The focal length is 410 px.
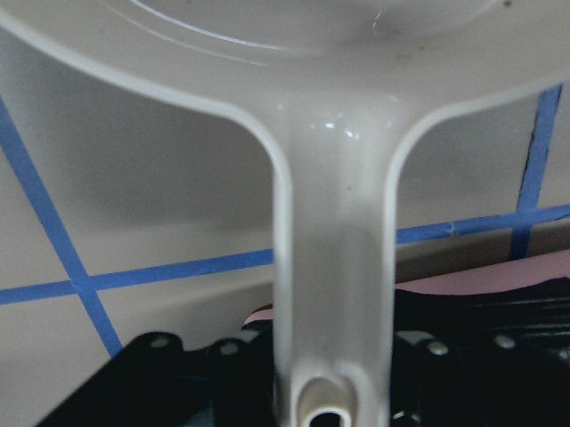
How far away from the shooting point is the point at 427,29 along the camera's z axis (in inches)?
6.42

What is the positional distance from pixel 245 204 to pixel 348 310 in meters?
0.09

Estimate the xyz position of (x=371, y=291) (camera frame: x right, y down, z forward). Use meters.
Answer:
(0.026, 0.025, 0.131)

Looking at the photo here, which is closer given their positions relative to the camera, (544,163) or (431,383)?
(431,383)

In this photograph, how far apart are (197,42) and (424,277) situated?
0.17m

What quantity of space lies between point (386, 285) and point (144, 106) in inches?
4.84

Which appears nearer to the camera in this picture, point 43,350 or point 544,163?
point 544,163

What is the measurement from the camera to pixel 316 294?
0.13m

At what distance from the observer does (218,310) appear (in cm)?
22.6

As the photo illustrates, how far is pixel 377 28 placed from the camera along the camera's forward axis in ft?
0.53

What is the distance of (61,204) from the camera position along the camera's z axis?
0.19 m

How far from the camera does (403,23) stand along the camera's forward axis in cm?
16.2

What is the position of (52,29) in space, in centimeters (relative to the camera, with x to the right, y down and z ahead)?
(-6.9, -5.4, 12.0)

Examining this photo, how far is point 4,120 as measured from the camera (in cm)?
17.2

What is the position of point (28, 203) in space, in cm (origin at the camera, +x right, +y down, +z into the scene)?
(-12.0, -0.4, 18.9)

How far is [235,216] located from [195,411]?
4.55 inches

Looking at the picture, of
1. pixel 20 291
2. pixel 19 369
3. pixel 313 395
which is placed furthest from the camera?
pixel 19 369

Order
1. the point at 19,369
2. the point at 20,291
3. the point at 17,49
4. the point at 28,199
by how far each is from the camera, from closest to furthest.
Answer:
the point at 17,49, the point at 28,199, the point at 20,291, the point at 19,369

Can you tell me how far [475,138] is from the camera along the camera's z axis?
0.644ft

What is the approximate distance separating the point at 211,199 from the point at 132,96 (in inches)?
2.24

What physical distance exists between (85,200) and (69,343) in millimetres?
90

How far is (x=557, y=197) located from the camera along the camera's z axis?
216 mm
